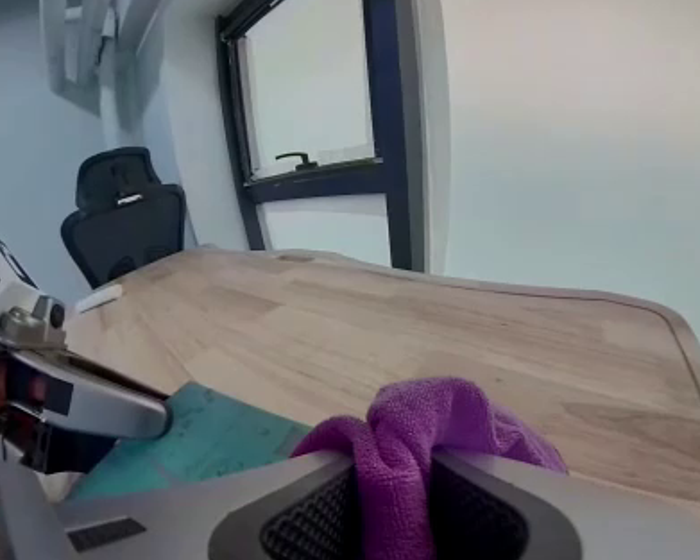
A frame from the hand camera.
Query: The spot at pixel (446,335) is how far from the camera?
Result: 25.2 centimeters.
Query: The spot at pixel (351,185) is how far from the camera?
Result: 88.3 centimeters.
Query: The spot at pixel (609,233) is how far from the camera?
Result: 45.1 centimeters.
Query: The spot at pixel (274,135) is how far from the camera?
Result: 111.9 centimeters.
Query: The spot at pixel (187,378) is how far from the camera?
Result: 26.3 centimeters.
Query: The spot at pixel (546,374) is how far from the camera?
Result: 17.1 centimeters.
